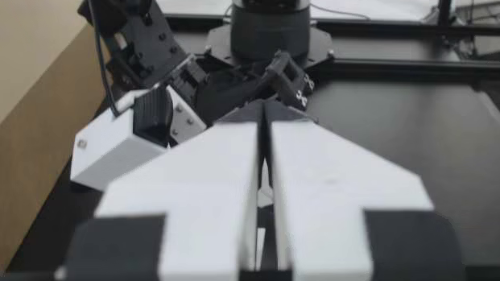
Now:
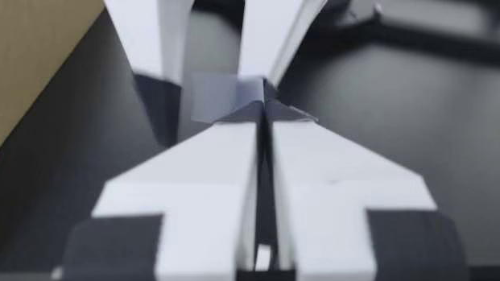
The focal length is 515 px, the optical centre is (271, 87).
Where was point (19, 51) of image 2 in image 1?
[60, 115]
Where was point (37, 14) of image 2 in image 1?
[70, 87]
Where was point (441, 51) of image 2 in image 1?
[387, 78]
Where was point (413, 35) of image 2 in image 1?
[363, 70]
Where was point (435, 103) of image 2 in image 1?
[386, 116]
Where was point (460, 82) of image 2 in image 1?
[405, 98]
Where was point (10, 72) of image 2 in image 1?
[55, 131]
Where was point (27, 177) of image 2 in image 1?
[77, 207]
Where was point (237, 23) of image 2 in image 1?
[221, 81]
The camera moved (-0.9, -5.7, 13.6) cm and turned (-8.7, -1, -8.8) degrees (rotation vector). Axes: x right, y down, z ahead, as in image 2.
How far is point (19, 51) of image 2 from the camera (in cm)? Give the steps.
Match in image 1: (60, 115)
Lens distortion: small
Without the rotation = (60, 115) rotated by (8.7, 1, 8.8) degrees = (73, 5)
Parallax in x = 73 - 19 = 54 px
Pixels from centre = 73 - 271 = -198 px
Depth = (focal length * move right - pixels from centre * move ahead) / parallax = (515 * (-0.9) - (-198) * 13.6) / 54 = (-463.5 - (-2692.8)) / 54 = 2229.3 / 54 = 41.3 cm
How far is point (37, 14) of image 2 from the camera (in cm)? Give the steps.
Match in image 1: (70, 87)
Lens distortion: small
Without the rotation = (70, 87) rotated by (8.7, 1, 8.8) degrees = (86, -22)
Parallax in x = 86 - 37 = 49 px
Pixels from centre = 86 - 271 = -185 px
Depth = (focal length * move right - pixels from centre * move ahead) / parallax = (515 * (-0.9) - (-185) * 13.6) / 49 = (-463.5 - (-2516)) / 49 = 2052.5 / 49 = 41.9 cm
